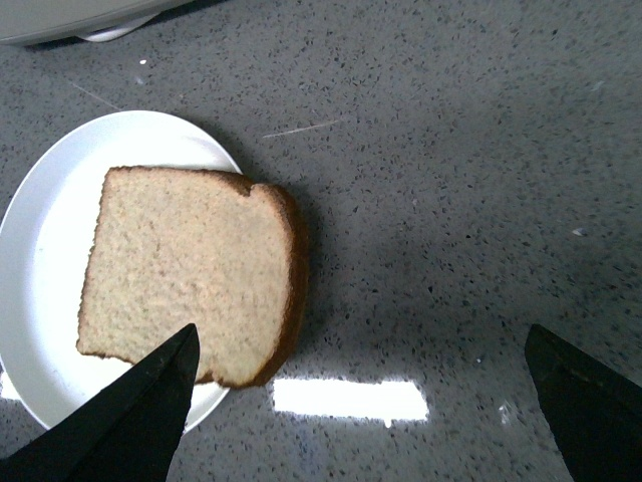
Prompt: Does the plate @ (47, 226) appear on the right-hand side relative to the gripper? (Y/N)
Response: N

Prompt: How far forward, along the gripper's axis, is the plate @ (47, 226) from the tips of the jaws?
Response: 14.2 centimeters

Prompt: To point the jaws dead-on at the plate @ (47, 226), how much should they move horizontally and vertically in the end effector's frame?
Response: left by 17.9 centimeters and down by 4.3 centimeters

